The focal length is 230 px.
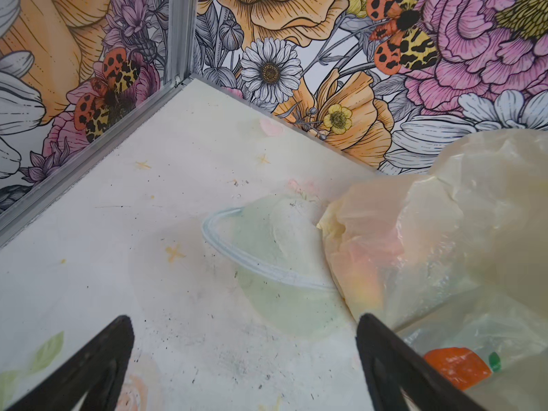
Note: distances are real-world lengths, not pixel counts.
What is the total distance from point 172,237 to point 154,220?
32 millimetres

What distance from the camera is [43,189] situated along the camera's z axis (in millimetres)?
285

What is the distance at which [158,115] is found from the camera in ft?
1.223

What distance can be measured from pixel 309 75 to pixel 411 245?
1.138 ft

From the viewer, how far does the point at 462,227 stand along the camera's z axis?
265mm

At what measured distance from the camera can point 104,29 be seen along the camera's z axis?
28.1 cm

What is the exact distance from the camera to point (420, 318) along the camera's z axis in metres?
0.276

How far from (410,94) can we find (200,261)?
448mm

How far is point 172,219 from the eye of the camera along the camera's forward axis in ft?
0.954

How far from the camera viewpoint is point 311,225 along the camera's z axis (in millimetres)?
376

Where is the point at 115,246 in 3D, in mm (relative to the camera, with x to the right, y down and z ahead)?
(-183, 45, 246)

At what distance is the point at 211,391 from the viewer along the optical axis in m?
0.220

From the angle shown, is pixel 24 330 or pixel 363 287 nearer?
pixel 24 330

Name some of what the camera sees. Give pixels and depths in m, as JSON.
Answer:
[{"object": "bag", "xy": [459, 232], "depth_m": 0.266}]

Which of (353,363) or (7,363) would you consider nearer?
(7,363)

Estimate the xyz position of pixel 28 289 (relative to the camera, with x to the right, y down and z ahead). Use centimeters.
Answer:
(-23.6, 7.6, 19.7)

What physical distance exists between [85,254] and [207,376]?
0.176m

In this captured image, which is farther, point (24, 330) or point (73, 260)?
point (73, 260)
